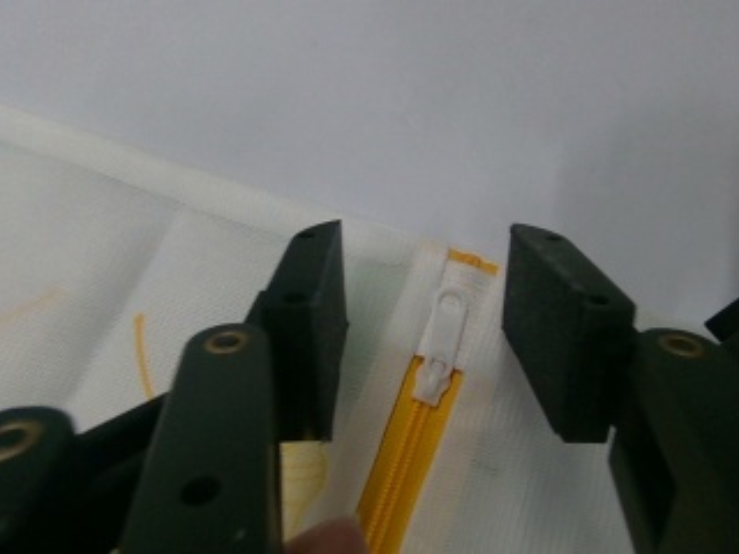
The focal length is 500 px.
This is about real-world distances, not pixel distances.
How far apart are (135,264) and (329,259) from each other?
0.214ft

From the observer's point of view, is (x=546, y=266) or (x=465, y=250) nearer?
(x=546, y=266)

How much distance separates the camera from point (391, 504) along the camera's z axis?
10.6 centimetres

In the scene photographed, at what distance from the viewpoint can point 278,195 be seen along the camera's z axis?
0.14 m

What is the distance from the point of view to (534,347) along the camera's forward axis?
9.1 centimetres

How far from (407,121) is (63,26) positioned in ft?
0.38

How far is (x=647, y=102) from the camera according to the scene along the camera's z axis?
15.4cm

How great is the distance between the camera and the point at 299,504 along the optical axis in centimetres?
10.7

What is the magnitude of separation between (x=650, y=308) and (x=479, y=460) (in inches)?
2.35

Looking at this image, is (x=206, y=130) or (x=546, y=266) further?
(x=206, y=130)

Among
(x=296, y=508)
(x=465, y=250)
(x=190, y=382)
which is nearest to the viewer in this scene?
(x=190, y=382)

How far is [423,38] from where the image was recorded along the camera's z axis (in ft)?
0.53

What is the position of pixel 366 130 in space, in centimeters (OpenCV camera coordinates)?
(-0.1, -4.3, 14.7)

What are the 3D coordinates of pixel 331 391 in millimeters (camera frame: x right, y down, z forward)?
(-7, 20, 87)

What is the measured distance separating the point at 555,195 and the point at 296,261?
8.5 centimetres

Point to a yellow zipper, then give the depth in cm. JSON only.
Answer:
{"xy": [412, 451], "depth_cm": 11.1}

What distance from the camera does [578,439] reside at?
0.266 feet

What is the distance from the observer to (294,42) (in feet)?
0.53
